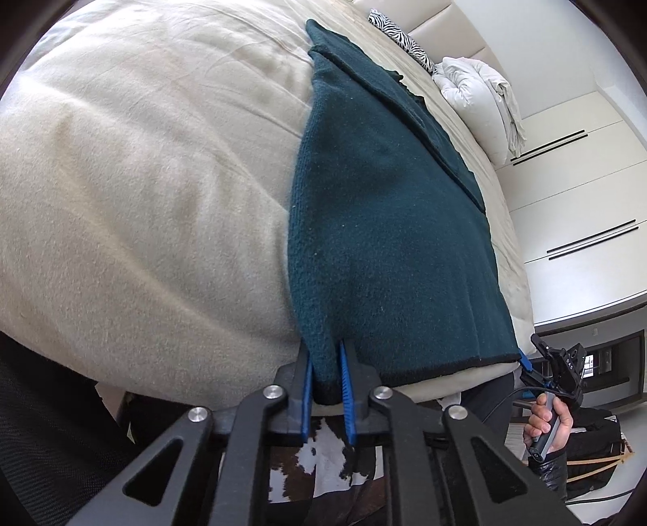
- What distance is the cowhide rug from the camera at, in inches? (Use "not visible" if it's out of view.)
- 6.5 inches
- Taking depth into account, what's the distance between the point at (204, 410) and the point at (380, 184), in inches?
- 7.7 inches
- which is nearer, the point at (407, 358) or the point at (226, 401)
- the point at (226, 401)
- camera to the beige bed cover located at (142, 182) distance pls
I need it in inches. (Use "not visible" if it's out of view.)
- 3.2 inches
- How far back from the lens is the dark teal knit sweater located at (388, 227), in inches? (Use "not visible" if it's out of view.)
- 7.0 inches
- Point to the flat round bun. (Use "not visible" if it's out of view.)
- not visible
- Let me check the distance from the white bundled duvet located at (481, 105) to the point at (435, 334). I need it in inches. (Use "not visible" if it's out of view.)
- 55.7 inches
